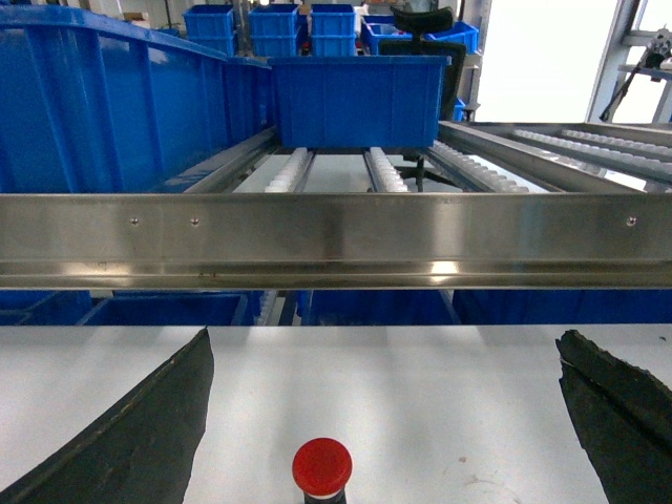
The distance from the button at column 320, row 466 to point column 63, row 418 is 26.6 cm.
The button at column 320, row 466 sits 26.6 cm from the camera.
Relative to the camera, point column 63, row 418 sits at a depth of 38.1 cm.
From where the picture was taken, point column 122, row 35 is about 39.5 cm away.
From the viewpoint of this photo, point column 76, row 124 is 36.9 cm away.
Point column 413, row 88 is at a depth of 83.1 cm.
From point column 413, row 88 to point column 122, row 35 it is 56.9 cm.
